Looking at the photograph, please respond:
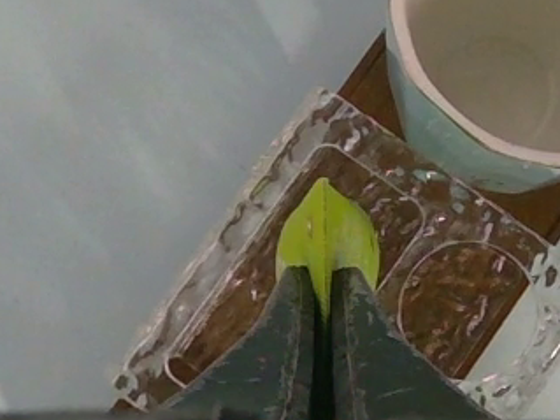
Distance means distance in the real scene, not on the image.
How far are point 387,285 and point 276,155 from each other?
0.047 metres

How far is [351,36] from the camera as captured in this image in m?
0.318

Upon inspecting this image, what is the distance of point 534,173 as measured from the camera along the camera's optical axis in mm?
186

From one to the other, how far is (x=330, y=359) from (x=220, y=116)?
22.8 cm

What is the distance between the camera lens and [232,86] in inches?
12.66

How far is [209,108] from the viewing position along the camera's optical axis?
322 mm

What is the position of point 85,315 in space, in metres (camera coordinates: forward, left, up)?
(0.318, 0.080, -0.043)

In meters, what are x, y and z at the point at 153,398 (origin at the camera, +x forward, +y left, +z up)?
(0.207, 0.034, -0.051)

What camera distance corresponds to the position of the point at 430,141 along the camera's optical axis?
0.197m

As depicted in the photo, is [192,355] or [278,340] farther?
[192,355]

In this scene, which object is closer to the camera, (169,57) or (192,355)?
(192,355)

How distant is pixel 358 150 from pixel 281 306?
93 millimetres

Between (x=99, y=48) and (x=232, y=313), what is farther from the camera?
(x=99, y=48)

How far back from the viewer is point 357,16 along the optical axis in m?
0.319

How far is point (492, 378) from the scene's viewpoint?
204mm

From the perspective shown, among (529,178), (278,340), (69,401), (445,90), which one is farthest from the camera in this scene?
(69,401)

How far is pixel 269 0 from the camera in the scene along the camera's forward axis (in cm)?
32.4

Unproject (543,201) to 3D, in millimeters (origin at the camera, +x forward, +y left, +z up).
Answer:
(277, -99, 3)

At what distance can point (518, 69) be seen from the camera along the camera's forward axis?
0.906 feet

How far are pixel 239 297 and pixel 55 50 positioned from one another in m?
0.176

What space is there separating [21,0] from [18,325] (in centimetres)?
14.0

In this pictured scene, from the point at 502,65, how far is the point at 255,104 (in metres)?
0.103

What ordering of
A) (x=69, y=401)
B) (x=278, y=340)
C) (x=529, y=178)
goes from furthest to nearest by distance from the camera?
(x=69, y=401) → (x=529, y=178) → (x=278, y=340)
